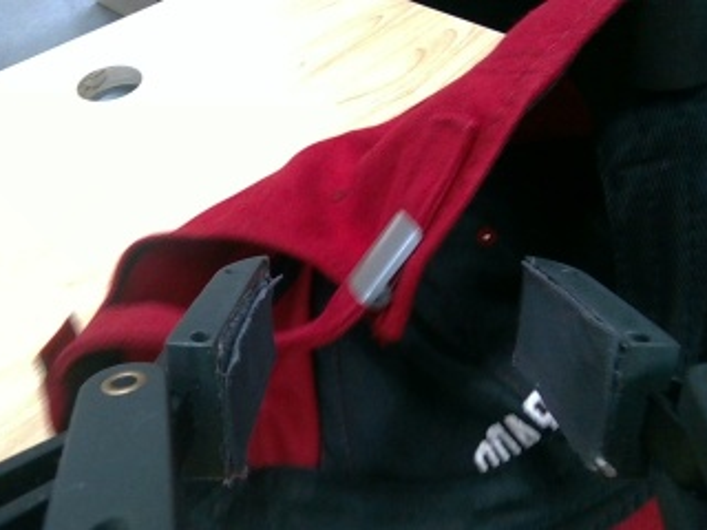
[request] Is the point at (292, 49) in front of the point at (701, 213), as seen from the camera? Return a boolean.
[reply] False
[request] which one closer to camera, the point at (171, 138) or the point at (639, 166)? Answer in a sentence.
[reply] Pretty sure it's the point at (639, 166).
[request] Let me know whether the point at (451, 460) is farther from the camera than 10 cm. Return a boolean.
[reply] True
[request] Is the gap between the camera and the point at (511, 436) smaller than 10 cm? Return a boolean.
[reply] False
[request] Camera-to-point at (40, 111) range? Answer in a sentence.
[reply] Its depth is about 34.0 cm.
